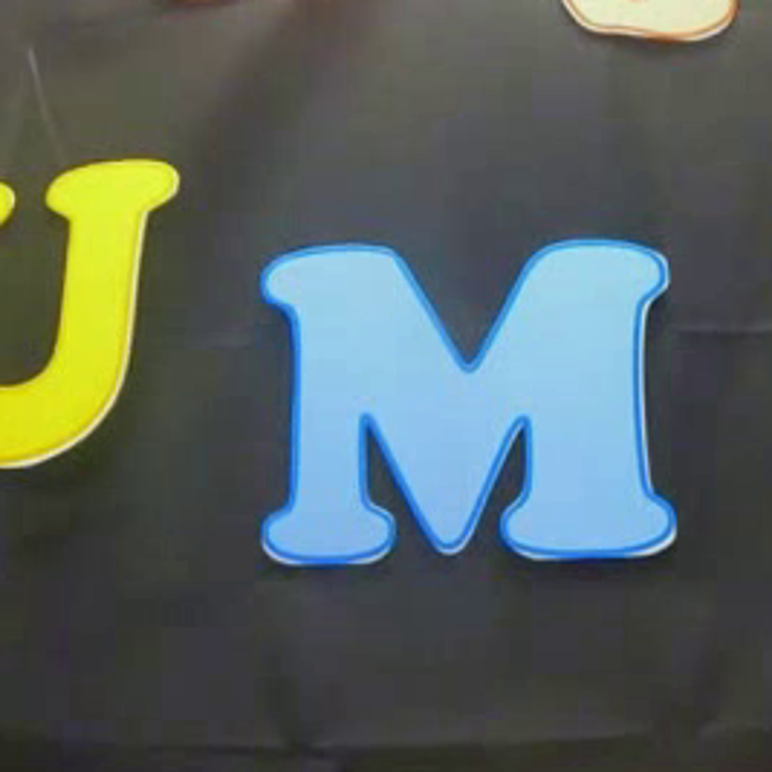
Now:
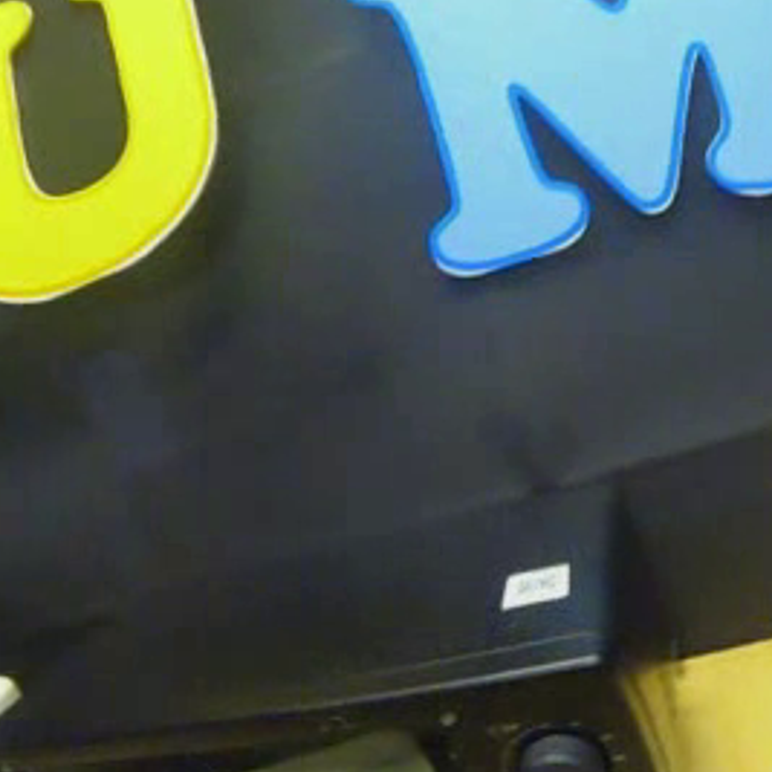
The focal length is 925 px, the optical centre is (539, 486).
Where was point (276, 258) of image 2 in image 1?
[139, 493]
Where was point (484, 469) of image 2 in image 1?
[254, 717]
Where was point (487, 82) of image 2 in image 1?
[346, 406]
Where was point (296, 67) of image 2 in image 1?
[204, 337]
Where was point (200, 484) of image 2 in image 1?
[22, 656]
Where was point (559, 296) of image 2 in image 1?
[352, 598]
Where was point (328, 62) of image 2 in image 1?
[230, 342]
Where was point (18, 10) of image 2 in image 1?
[4, 194]
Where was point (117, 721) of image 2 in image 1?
out of view
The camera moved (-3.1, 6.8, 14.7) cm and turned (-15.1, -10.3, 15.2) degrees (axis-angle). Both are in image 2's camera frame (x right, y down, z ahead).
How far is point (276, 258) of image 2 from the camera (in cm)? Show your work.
Match in image 1: (139, 493)
Lens distortion: too large to triangulate
Estimated depth ≈ 60.6 cm
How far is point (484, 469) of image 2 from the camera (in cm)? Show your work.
Match in image 1: (254, 717)
Lens distortion: too large to triangulate
Estimated depth ≈ 63.7 cm
